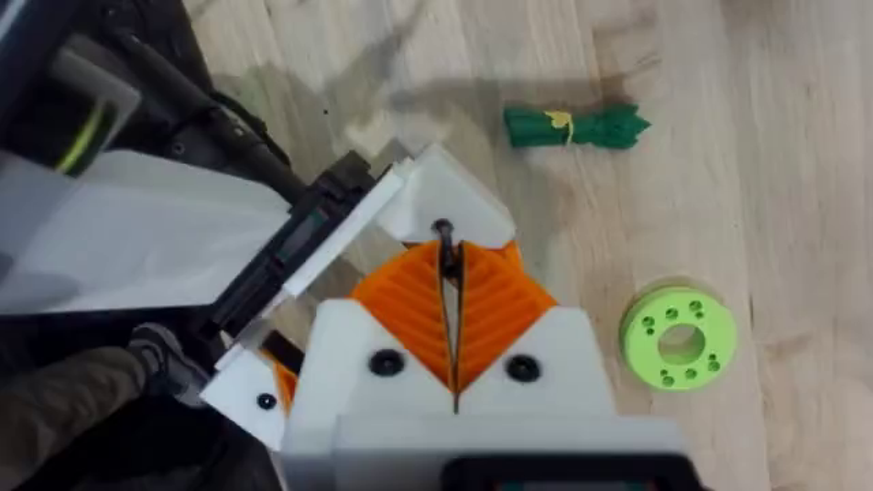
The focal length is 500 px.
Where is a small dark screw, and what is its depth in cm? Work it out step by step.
Location: (386, 360)
Endpoints: (368, 362), (404, 362)
Span in the image = 404 - 368 = 36 px
Physical span ~ 1.0 cm
Depth = focal length * physical span / span in the image = 500 * 1.0 / 36 = 13.9 cm
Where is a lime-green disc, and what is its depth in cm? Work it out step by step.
Location: (677, 322)
Endpoints: (621, 338), (735, 338)
Span in the image = 735 - 621 = 114 px
Physical span ~ 9.1 cm
Depth = focal length * physical span / span in the image = 500 * 9.1 / 114 = 39.9 cm
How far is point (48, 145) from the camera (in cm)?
10.5
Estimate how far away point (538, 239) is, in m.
0.407
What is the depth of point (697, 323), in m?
0.400
